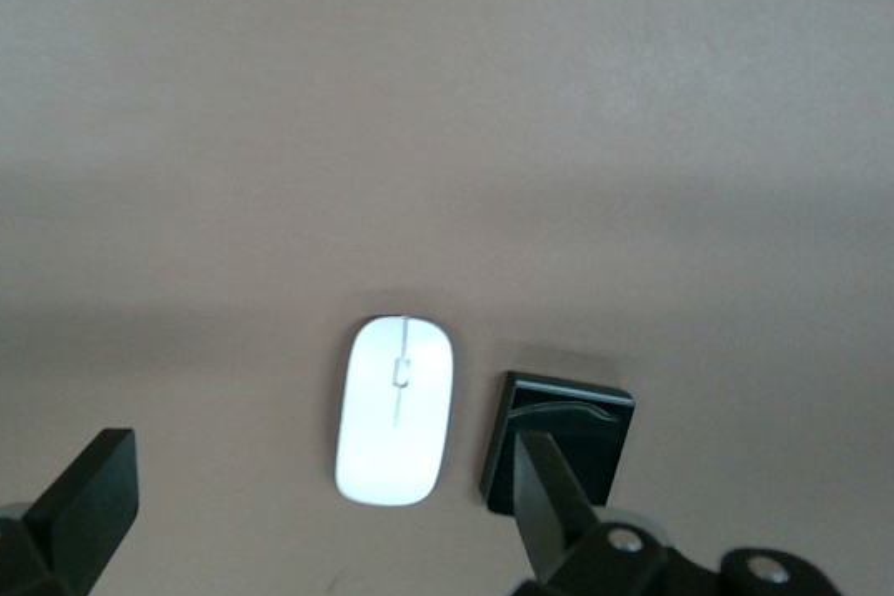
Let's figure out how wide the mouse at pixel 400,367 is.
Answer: 5.7cm
